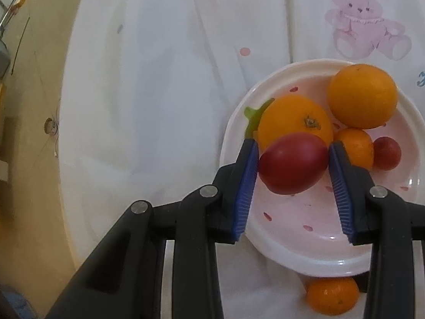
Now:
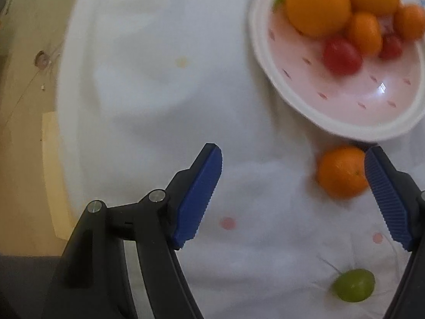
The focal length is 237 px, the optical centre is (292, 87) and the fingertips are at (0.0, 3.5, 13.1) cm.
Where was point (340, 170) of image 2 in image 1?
[329, 296]
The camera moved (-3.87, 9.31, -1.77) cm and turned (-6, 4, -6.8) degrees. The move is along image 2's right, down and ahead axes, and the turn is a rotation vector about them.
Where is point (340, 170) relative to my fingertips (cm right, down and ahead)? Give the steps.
In image 1: (329, 296)
Lens distortion: too large to triangulate
Depth by eye ≈ 16.3 cm
Right of the camera ≈ 3.5 cm
Down from the camera ≈ 6.0 cm
Offset = (right, down, depth) - fingertips = (3.5, 6.0, 16.3) - (0.0, 3.5, 13.1) = (3.5, 2.5, 3.2) cm
Is that point where the fingertips would close? no
